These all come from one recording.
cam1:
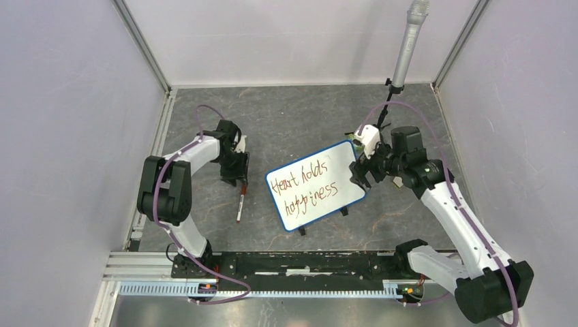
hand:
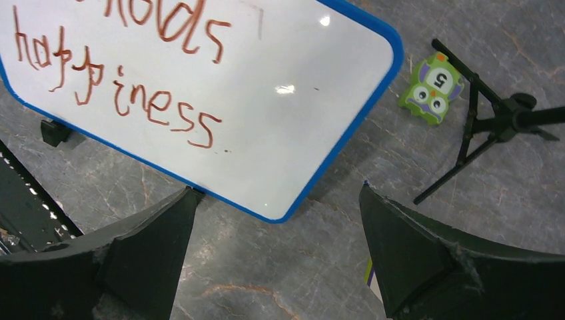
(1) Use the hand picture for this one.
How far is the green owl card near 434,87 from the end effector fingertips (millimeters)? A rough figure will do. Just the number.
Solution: 255
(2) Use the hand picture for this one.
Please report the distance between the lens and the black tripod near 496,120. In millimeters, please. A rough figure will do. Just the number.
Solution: 280
